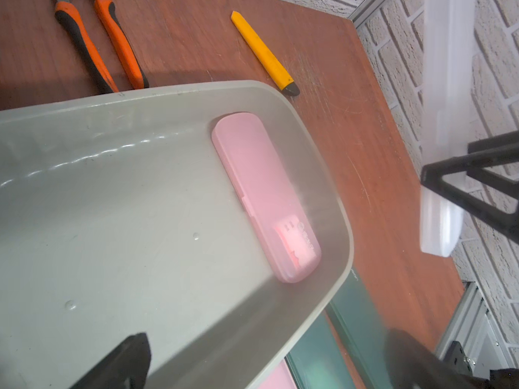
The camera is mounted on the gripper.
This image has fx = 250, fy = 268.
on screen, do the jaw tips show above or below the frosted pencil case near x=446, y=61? below
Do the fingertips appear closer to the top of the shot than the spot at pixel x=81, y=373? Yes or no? yes
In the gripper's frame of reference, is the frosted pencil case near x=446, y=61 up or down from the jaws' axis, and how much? up 3.4 in
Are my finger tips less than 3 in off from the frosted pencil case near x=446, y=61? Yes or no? no
